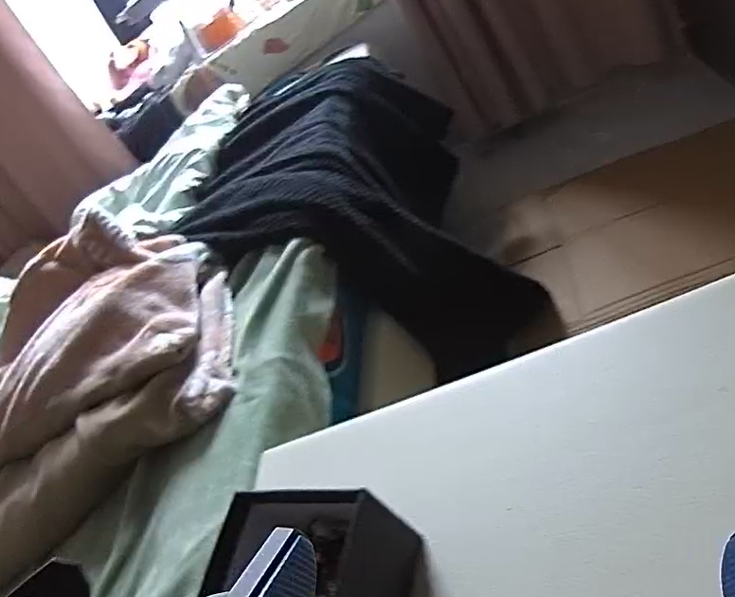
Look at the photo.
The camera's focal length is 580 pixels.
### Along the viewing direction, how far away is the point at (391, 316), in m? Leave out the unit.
0.834

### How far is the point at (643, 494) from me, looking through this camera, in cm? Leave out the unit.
24.2

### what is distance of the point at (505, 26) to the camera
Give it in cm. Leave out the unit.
137.1

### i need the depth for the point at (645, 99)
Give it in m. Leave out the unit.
1.353

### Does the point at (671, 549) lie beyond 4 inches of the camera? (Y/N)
Y

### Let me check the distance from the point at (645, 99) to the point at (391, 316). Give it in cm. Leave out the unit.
101.6

